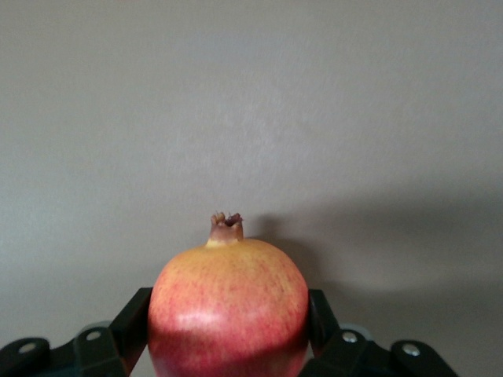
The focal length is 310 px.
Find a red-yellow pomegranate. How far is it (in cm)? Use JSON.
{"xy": [228, 310], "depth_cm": 10.9}
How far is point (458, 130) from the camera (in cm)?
15.0
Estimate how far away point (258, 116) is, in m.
0.174
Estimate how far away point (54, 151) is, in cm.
20.6
